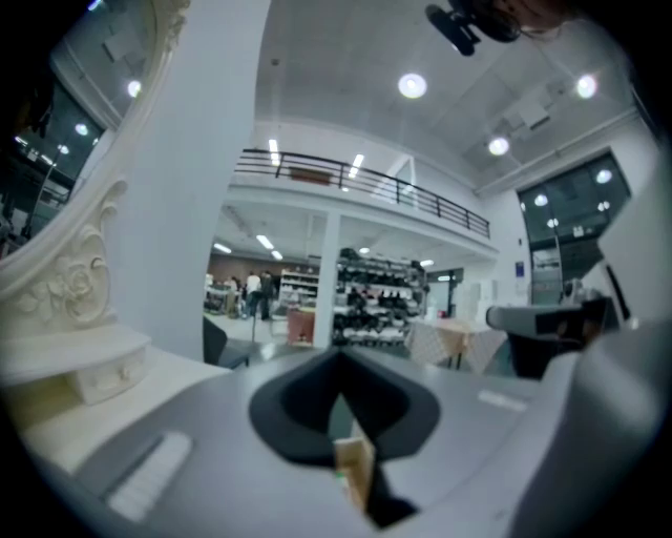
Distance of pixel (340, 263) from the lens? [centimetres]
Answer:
263 centimeters
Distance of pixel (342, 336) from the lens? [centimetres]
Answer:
252 centimeters
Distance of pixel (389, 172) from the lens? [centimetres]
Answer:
444 centimeters
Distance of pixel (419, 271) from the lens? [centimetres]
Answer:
296 centimeters
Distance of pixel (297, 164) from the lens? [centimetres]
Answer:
281 centimeters
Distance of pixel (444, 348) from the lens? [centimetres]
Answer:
114 centimeters
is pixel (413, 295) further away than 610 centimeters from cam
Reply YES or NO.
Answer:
NO
